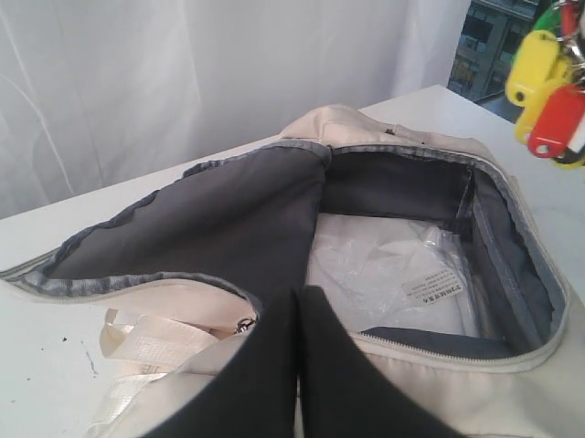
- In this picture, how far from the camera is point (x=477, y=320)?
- Roughly 389 mm.
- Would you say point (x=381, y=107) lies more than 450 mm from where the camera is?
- Yes.
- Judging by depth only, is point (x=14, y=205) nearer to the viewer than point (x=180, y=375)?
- No.
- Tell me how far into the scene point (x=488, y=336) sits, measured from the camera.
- Roughly 372 mm.
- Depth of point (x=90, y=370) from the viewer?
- Roughly 432 mm.
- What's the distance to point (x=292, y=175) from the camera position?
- Roughly 463 mm.
